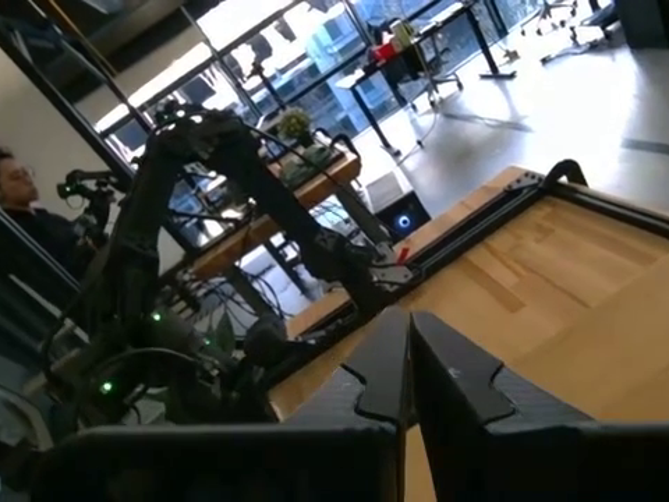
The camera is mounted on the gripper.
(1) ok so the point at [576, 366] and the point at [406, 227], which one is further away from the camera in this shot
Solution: the point at [406, 227]
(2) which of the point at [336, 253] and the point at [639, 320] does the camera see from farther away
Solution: the point at [336, 253]
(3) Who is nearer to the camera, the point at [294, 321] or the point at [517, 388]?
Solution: the point at [517, 388]
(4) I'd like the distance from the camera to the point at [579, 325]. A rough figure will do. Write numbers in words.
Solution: thirteen inches
